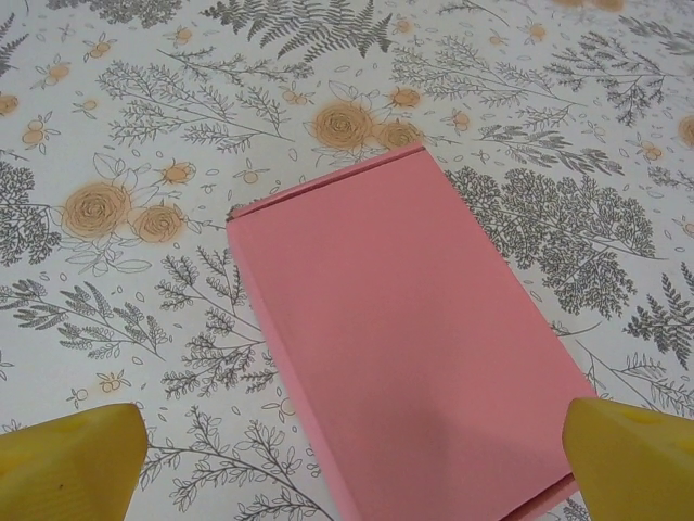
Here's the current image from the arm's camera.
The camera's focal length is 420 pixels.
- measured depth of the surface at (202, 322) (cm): 24.0
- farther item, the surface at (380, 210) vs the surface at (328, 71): surface at (328, 71)
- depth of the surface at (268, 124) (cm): 30.3
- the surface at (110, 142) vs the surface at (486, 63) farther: surface at (486, 63)
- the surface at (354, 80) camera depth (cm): 32.6
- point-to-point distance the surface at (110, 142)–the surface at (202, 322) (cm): 14.8
